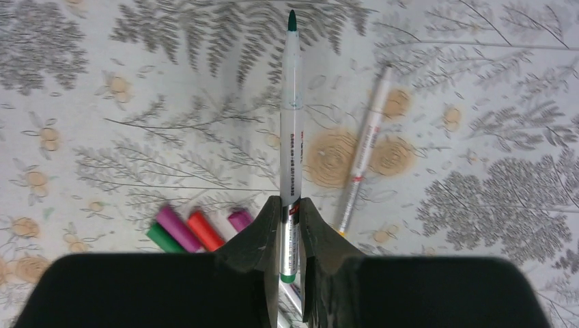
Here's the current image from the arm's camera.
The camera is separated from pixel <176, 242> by 0.224 m.
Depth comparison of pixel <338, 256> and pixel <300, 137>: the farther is pixel <300, 137>.
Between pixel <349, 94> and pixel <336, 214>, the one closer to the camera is pixel <349, 94>.
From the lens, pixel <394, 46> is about 0.190 m away.
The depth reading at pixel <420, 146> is 0.215 m.
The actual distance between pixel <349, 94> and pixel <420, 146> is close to 0.067 m.
